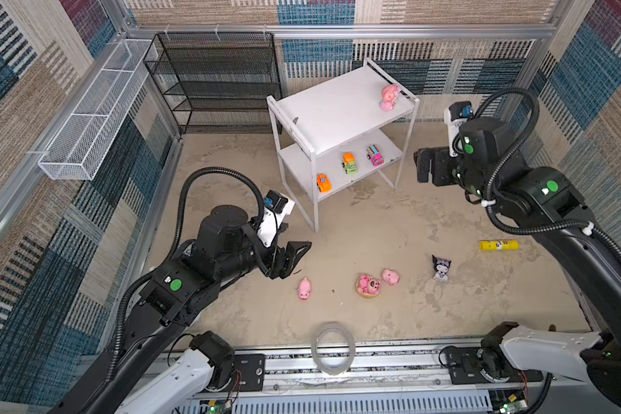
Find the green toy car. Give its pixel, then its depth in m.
(348, 163), 0.882 m
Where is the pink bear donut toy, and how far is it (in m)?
(367, 287), 0.837 m
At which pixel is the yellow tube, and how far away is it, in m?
(485, 245), 0.914 m
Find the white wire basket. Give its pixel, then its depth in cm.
(77, 149), 72.0 cm
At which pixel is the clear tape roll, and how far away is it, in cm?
(346, 332), 77.5 cm
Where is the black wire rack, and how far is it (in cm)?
(211, 82), 112.0 cm
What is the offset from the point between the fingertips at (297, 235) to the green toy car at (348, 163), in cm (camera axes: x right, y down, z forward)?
11.6, -14.4, 19.1
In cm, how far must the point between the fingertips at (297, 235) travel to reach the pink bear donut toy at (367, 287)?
27.0
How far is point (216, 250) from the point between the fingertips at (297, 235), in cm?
22.2
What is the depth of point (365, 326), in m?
0.813
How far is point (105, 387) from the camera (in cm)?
40.9
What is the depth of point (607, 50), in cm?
79.2
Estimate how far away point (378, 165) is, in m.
0.909
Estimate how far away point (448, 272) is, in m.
0.877
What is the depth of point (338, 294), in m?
0.855
